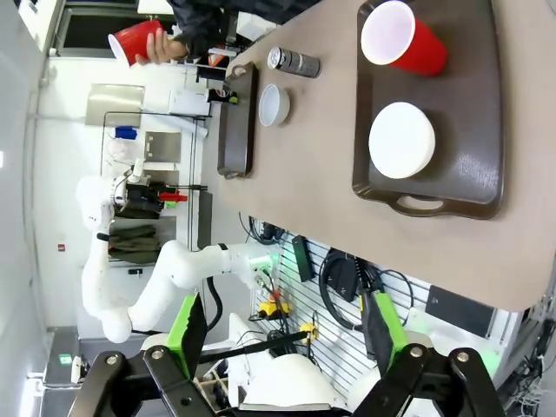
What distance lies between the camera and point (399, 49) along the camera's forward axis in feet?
1.28

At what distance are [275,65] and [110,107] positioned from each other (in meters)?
3.80

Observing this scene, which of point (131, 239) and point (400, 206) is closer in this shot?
point (400, 206)

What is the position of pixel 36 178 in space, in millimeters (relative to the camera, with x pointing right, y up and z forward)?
(-3187, 478, 3189)

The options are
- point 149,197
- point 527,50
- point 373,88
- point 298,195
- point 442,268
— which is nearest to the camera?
point 527,50

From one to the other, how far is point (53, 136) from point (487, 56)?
4404mm

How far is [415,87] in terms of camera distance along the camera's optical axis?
0.45m

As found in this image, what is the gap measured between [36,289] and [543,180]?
475.8cm

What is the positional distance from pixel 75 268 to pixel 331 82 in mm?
4254

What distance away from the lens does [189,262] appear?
39.93 inches

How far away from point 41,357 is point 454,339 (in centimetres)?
459.7

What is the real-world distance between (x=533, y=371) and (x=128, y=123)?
4410 millimetres

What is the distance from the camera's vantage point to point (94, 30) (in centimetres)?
319.8

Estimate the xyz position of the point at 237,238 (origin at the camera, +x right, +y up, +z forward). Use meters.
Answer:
(-0.460, -0.237, 3.223)

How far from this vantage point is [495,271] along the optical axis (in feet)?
1.16

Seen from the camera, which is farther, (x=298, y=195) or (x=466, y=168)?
(x=298, y=195)

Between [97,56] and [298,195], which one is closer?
[298,195]

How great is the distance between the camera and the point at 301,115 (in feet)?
2.44

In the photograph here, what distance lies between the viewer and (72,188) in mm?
3451

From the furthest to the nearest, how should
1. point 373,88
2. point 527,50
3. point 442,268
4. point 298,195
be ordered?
1. point 298,195
2. point 373,88
3. point 442,268
4. point 527,50

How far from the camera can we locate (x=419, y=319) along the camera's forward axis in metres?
0.61

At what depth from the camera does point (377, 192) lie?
1.756ft

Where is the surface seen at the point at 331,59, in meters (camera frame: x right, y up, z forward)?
(0.108, 0.343, 0.632)
